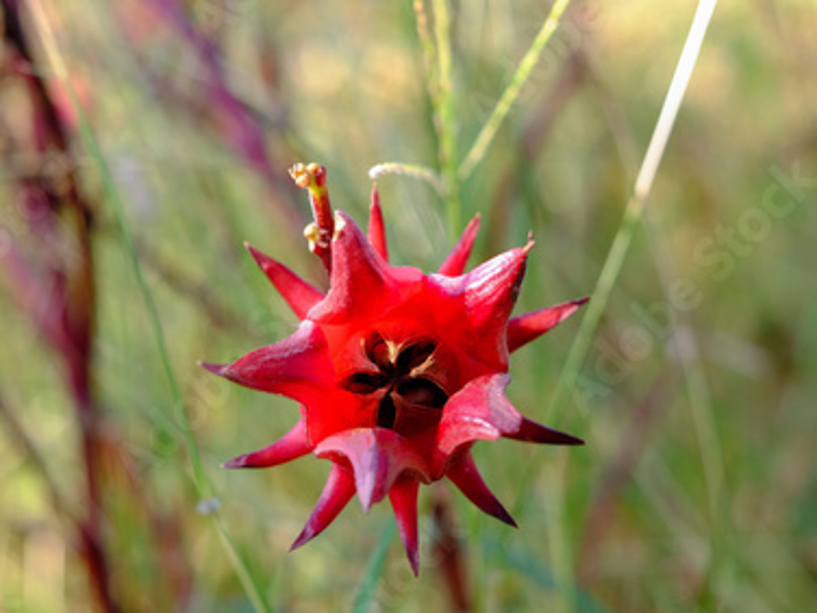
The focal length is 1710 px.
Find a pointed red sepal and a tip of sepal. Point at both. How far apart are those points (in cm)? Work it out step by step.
Pointed red sepal: pixel (489, 418), depth: about 20.8 cm
Tip of sepal: pixel (407, 518), depth: about 21.9 cm
Offset across the image: about 1.6 cm
Depth offset = 21.9 - 20.8 = 1.1 cm
Straight-line distance = sqrt(offset across the image^2 + depth offset^2) = sqrt(1.6^2 + 1.1^2) = 1.9 cm
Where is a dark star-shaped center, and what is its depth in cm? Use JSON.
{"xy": [400, 383], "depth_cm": 23.9}
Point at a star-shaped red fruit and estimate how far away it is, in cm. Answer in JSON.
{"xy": [394, 366], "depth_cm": 24.3}
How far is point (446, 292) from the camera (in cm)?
22.6
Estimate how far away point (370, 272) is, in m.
0.22
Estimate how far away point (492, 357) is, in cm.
22.3
